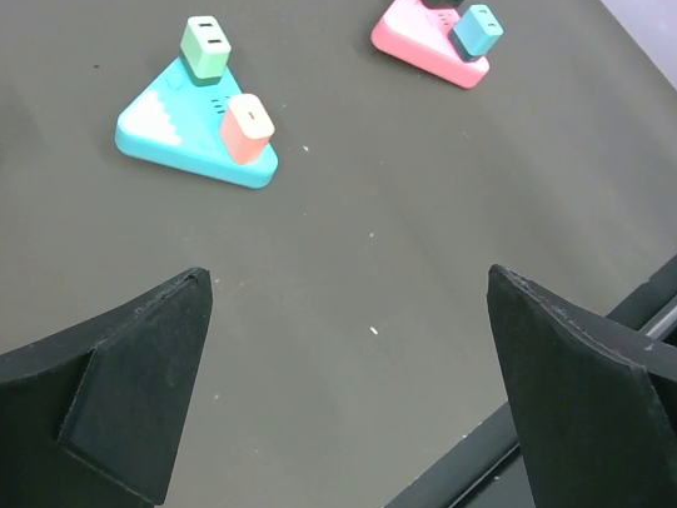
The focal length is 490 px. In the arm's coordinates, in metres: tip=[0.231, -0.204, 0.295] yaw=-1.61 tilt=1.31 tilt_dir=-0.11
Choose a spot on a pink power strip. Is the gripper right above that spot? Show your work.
Pink power strip: at (411, 30)
Going straight down, the gripper lands at: (263, 380)
Offset right in the picture ≈ 0.122 m
Offset up in the picture ≈ 0.350 m
Picture right, in the arm's axes = (cos(yaw), sin(yaw)) = (cos(-1.61), sin(-1.61)) = (-0.039, -0.999)
Picture up, in the arm's axes = (-sin(yaw), cos(yaw)) = (0.999, -0.039)
Move = offset right × picture right + offset up × picture up = 0.122 × (-0.039, -0.999) + 0.350 × (0.999, -0.039) = (0.345, -0.136) m
New position = tip + move = (0.231, -0.204) + (0.345, -0.136) = (0.576, -0.340) m
Length of the move = √(0.345² + (-0.136)²) = 0.371 m
Lined up (within 0.02 m)? 0.371 ≥ 0.02, so no
